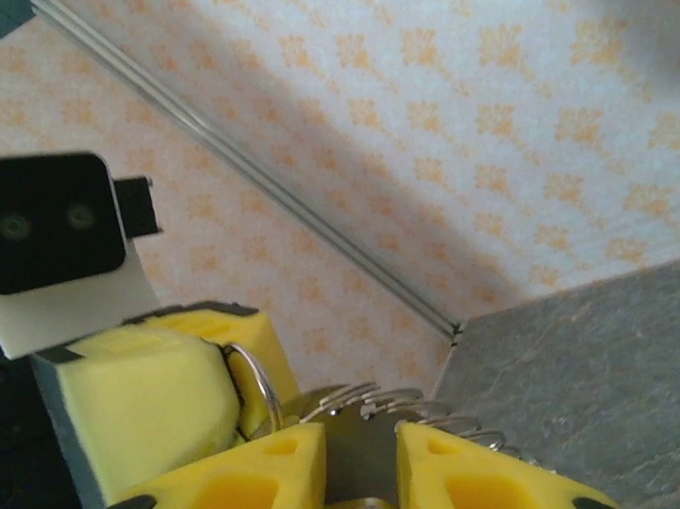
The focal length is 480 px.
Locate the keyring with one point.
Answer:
(255, 383)

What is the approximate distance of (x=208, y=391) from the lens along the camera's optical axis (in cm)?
9.5

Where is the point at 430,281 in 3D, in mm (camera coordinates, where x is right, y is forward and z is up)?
(174, 918, -52)

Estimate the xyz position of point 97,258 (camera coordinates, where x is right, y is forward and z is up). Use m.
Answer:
(-0.081, 0.164, -0.001)

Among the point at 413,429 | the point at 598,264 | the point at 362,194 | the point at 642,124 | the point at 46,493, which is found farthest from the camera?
the point at 362,194

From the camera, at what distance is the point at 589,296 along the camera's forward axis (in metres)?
0.67

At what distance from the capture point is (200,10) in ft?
2.23

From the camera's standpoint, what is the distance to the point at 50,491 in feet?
0.45

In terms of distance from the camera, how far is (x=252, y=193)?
35.52 inches

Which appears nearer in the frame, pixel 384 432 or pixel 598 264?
pixel 384 432

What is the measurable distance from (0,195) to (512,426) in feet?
2.07

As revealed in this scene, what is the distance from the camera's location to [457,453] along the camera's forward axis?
75 millimetres

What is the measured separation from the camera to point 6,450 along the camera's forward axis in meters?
0.13

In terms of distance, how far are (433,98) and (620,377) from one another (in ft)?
1.30

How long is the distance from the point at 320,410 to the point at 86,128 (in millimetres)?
857

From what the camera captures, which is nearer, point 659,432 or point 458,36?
point 659,432

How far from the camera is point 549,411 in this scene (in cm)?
58.6

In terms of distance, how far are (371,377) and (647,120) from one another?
0.62m
